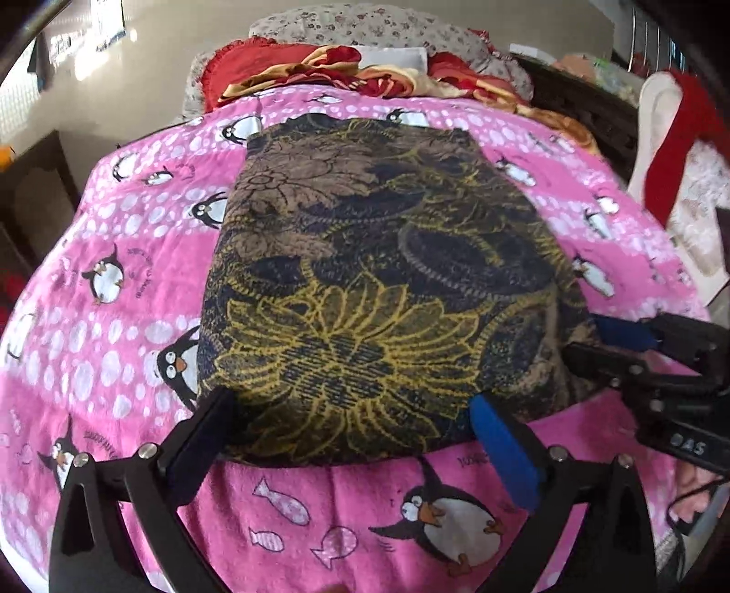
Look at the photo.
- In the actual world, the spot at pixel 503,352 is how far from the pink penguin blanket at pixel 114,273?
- 24.8 cm
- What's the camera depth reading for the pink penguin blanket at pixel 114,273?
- 14.9 cm
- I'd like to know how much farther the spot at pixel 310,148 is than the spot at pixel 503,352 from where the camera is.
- 9.4 cm
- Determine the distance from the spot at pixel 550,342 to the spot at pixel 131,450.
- 21.0 cm
